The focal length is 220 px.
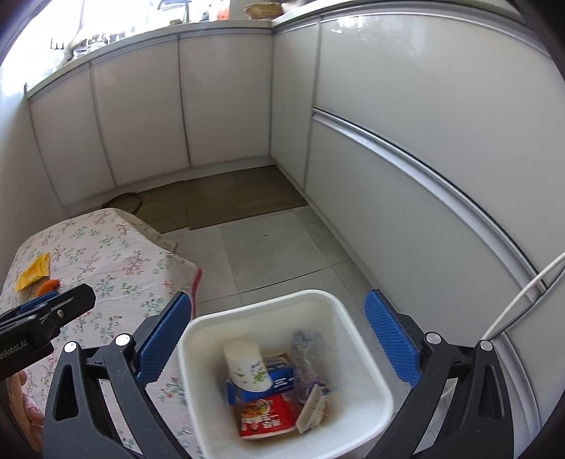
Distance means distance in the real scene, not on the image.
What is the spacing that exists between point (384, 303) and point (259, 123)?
101.2cm

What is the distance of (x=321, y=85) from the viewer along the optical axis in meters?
0.52

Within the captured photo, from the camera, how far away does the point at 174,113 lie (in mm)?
746

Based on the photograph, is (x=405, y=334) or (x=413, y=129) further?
(x=413, y=129)

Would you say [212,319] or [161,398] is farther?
[212,319]

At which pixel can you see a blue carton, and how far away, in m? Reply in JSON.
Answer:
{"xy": [283, 380], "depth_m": 0.330}

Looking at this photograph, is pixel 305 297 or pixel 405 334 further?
pixel 305 297

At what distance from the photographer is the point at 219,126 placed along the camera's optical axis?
87.1 centimetres

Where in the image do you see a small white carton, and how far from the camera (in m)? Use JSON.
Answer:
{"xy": [311, 410], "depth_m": 0.293}

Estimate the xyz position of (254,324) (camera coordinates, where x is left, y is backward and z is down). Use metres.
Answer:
(0.034, -0.284, 0.126)

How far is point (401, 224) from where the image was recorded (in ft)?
1.31

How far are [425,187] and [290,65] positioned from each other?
25.66 inches

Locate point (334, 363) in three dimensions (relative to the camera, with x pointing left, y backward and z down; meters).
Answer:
(-0.091, -0.302, 0.213)

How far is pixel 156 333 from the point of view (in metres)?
0.07

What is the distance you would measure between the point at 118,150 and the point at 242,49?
27.27 inches

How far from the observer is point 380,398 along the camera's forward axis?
186 mm

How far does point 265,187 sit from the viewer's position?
97.7cm

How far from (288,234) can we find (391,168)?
1.447 ft

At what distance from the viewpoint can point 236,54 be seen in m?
0.67

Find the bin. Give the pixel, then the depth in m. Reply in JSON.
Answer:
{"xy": [367, 353], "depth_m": 0.225}
